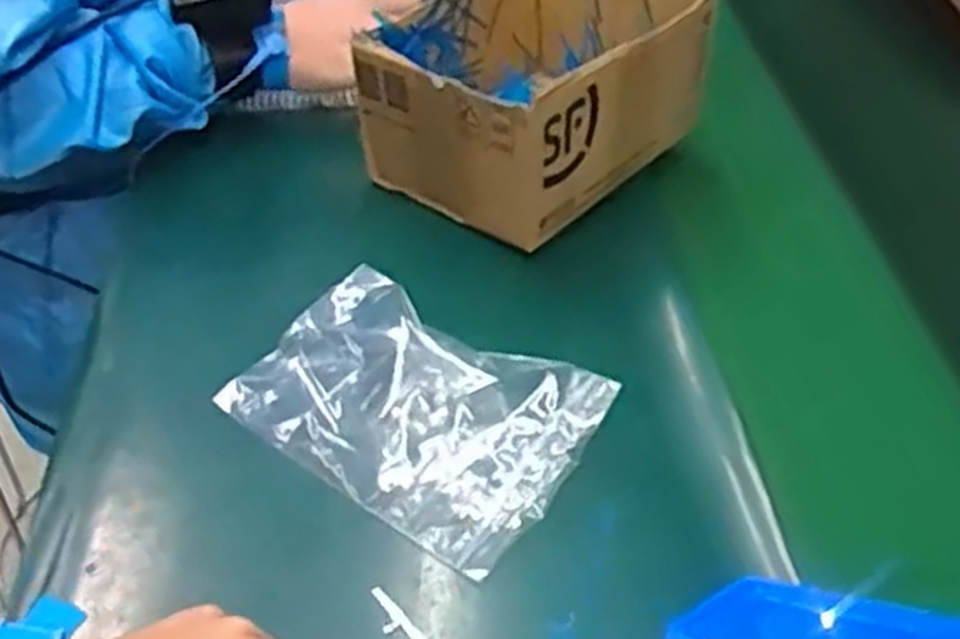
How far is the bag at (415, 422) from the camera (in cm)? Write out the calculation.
Edge pixels: (298, 316), (555, 495)
Physical size ≈ 16.4 cm
Apparent size = √((555 - 298)² + (495 - 316)²) = 313 px
Focal length ≈ 1000 px
Distance = focal length × physical size / apparent size = 1000 × 16.4 / 313 = 52.4 cm
